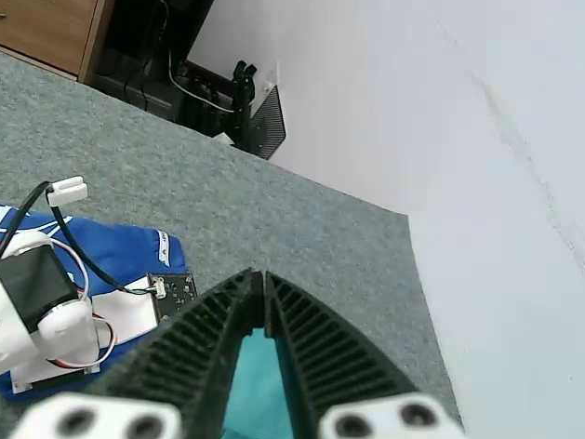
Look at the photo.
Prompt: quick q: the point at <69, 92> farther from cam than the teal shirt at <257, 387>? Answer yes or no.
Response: Yes.

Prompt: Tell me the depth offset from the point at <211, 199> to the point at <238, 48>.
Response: Around 1387 millimeters.

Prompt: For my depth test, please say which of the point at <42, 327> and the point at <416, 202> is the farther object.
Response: The point at <416, 202>.

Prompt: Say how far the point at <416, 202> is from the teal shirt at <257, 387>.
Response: Around 479 millimeters.

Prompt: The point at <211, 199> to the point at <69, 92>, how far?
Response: Around 224 millimeters.

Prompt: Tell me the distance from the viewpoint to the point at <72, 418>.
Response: Around 73 millimeters.

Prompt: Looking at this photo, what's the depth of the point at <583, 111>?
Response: Around 529 millimeters.

